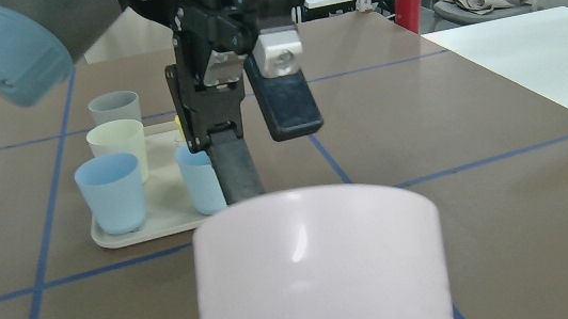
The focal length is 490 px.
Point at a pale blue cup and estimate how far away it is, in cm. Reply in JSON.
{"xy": [110, 182], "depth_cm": 63.1}
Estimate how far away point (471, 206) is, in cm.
60.8
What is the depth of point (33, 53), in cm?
34.5
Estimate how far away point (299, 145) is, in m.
0.78
